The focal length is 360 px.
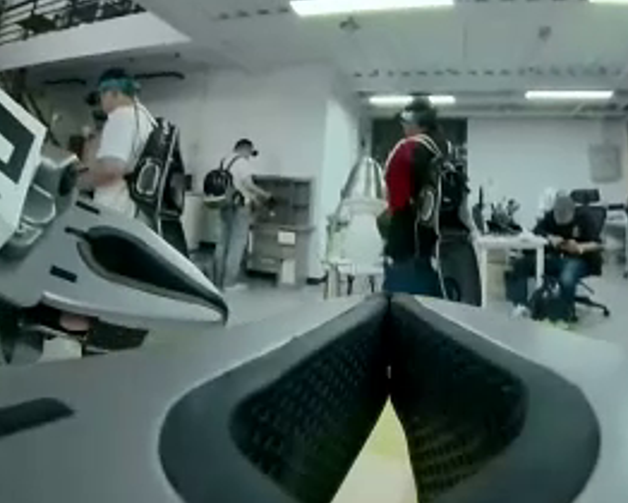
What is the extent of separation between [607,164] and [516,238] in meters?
2.871

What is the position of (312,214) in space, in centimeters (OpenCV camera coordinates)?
(-2.0, -42.9, 436.0)

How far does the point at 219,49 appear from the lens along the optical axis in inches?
142.33

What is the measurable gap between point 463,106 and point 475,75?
477mm

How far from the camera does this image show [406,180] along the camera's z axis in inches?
73.25

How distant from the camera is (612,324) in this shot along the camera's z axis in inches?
102.89

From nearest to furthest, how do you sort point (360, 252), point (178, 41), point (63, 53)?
point (360, 252)
point (178, 41)
point (63, 53)

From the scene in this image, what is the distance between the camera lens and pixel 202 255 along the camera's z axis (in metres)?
4.490

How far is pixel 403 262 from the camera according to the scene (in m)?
1.897

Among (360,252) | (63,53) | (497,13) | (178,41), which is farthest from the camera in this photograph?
(63,53)

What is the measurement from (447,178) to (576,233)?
1908mm

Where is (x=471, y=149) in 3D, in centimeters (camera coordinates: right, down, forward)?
(215.5, -132.5, 455.2)

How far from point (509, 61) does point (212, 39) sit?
3571 millimetres

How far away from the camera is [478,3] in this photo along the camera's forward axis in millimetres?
2406

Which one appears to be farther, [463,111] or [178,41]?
[463,111]

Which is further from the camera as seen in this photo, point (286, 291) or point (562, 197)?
point (286, 291)

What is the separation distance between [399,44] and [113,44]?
355.2 cm

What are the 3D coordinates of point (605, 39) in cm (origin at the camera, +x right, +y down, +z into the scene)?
(308.1, -205.8, 257.4)

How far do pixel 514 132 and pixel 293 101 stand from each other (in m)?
3.126

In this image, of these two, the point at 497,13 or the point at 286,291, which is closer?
the point at 497,13

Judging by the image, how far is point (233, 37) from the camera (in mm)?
3734

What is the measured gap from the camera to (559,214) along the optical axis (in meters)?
2.710

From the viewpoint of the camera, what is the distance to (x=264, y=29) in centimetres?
347.4
